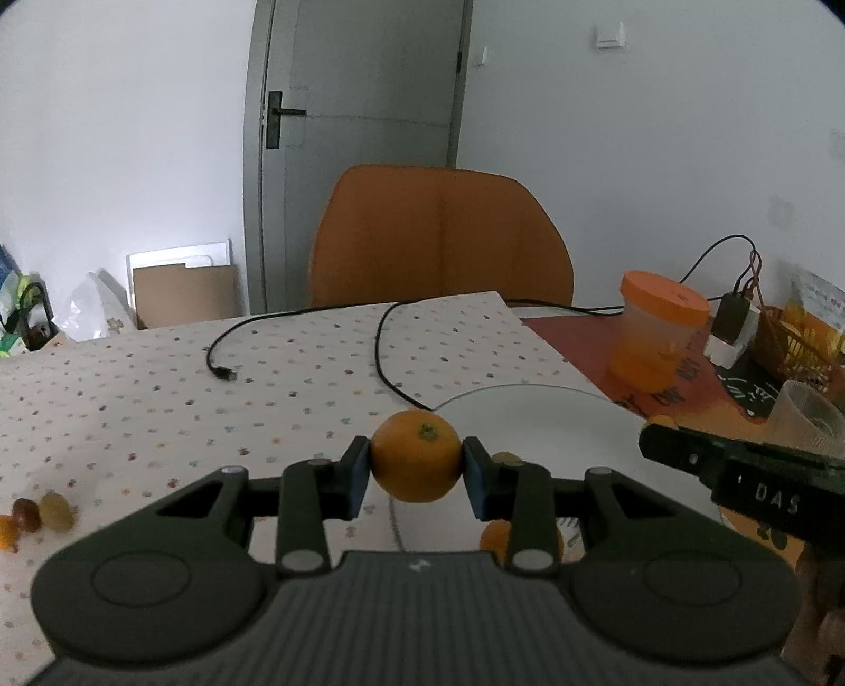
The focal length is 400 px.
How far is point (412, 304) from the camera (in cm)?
48.5
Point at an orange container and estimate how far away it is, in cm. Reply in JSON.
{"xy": [664, 313], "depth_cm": 32.3}
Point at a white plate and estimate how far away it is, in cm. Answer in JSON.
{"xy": [570, 432], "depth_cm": 27.6}
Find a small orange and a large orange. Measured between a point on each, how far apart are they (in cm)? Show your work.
Small orange: pixel (497, 532), depth: about 18.2 cm
Large orange: pixel (415, 451), depth: about 13.8 cm
Difference across the image: about 6.9 cm
Depth difference = 18.2 - 13.8 = 4.4 cm
Distance = sqrt(difference across the image^2 + depth difference^2) = sqrt(6.9^2 + 4.4^2) = 8.2 cm
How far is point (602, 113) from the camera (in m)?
0.831
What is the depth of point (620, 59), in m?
0.707
